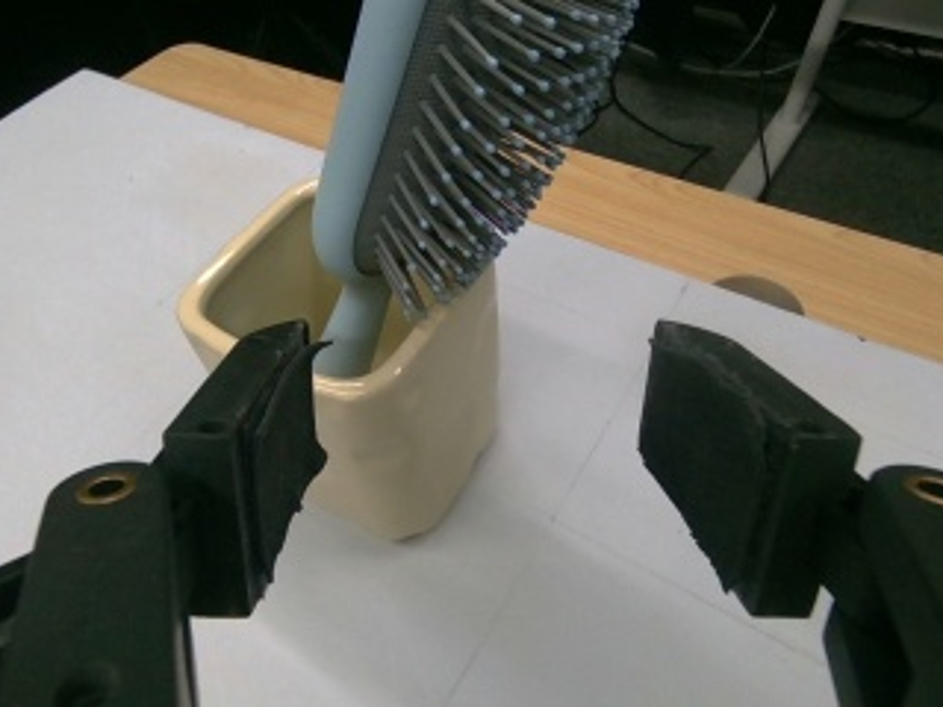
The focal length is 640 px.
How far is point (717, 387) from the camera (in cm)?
8.4
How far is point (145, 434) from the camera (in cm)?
29.9
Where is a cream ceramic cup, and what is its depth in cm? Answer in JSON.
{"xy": [405, 416], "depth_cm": 18.6}
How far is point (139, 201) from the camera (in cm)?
41.2
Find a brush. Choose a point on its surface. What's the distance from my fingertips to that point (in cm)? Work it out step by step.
Where the fingertips would meet: at (479, 390), depth ≈ 11.2 cm
Brush: at (402, 184), depth ≈ 14.6 cm
Ahead = object depth − fingertip depth = 14.6 − 11.2 = 3.4 cm
Right of the fingertips ≈ -1.5 cm
Down from the fingertips ≈ -4.5 cm
Total distance = √(ahead² + right² + down²) = √(3.4² + (-1.5)² + (-4.5)²) = 5.8 cm
